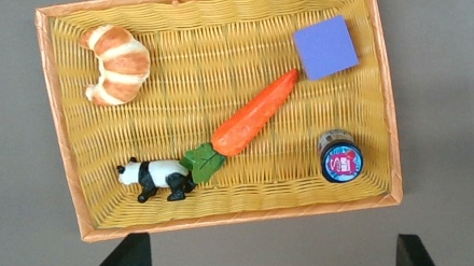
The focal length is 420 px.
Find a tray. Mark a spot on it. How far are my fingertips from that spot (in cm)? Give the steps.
Where the fingertips would meet: pixel (273, 259), depth ≈ 16.4 cm
Tray: pixel (382, 86), depth ≈ 48.9 cm
Ahead = object depth − fingertip depth = 48.9 − 16.4 = 32.5 cm
Right of the fingertips ≈ 10.8 cm
Down from the fingertips ≈ -8.0 cm
Distance = √(ahead² + right² + down²) = √(32.5² + 10.8² + (-8.0)²) = 35.2 cm
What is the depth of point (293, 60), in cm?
54.4
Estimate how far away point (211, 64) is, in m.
0.543
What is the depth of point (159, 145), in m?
0.550
